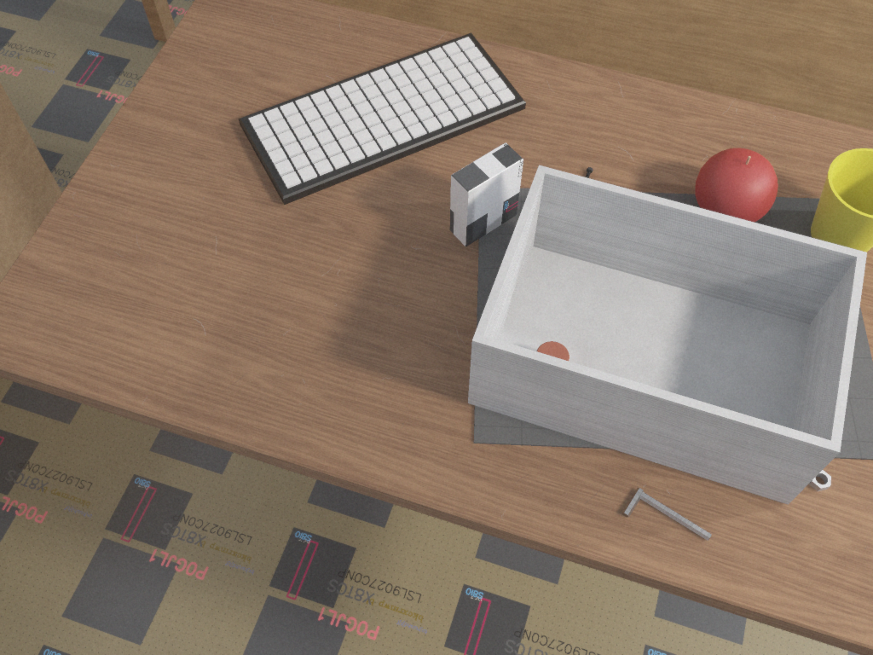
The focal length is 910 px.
- The nut at 824,478 or the keyboard at 378,117: which one is farther away from the camera?
- Looks like the keyboard.
- how much further back is the spot at 382,111 compared to the hex key at 664,510
No need to be exact.
- by 225 mm
- Less than 400 mm between the lens and the spot at 534,298?
- Nope.
- The box at 485,194 — depth? No need to be exact.
- I'd say 891 mm.
- camera to the spot at 50,223 distance pls
No need to be exact.
- About 966 mm.
- How far off is the spot at 666,205 from whoever took this picture? No need to be exact.
- Its depth is about 823 mm.
- distance from camera to the spot at 384,478? No need to be exact.
- The depth is 820 mm.
